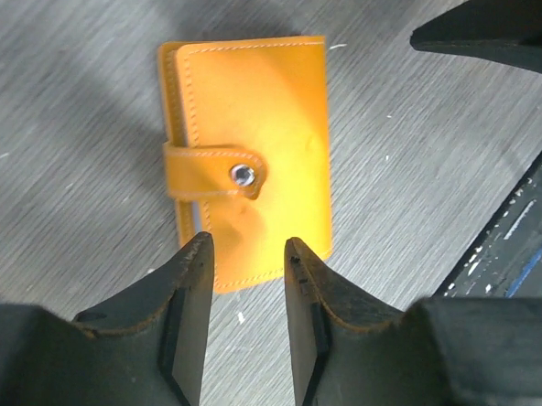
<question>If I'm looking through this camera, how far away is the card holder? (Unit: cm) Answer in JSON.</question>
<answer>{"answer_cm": 15.5}</answer>
